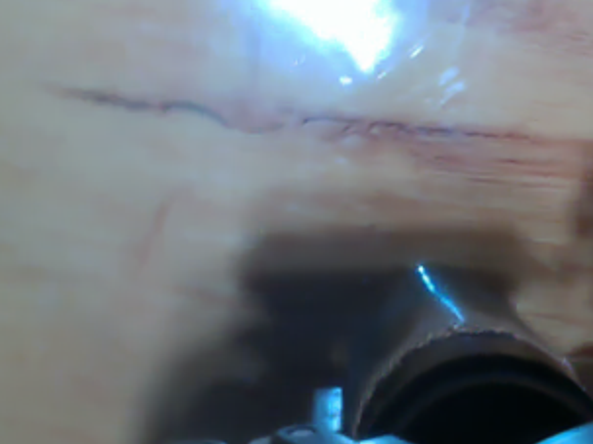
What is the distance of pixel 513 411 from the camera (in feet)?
0.638

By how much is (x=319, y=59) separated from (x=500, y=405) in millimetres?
155

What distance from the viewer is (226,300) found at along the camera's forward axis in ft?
1.056

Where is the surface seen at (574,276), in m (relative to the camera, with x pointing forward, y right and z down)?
(0.318, 0.101, 0.020)

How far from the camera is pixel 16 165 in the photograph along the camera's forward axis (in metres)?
0.316

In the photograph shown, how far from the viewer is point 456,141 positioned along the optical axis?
1.024 ft

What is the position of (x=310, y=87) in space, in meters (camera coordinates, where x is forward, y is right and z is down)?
(0.311, 0.005, -0.048)

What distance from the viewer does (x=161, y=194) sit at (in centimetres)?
31.7

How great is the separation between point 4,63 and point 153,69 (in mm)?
51

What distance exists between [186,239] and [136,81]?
2.31 inches

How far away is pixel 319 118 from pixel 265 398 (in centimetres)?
10.4

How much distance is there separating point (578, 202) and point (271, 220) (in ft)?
0.364

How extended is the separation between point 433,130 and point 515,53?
0.129 ft

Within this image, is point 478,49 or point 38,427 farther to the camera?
point 38,427

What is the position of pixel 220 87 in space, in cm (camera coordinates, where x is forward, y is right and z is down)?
(31.1, -2.7, -4.8)

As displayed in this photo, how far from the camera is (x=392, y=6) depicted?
12.05 inches

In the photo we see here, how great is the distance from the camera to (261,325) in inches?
12.71

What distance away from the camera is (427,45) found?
30.8 centimetres

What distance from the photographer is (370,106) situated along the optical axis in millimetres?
311
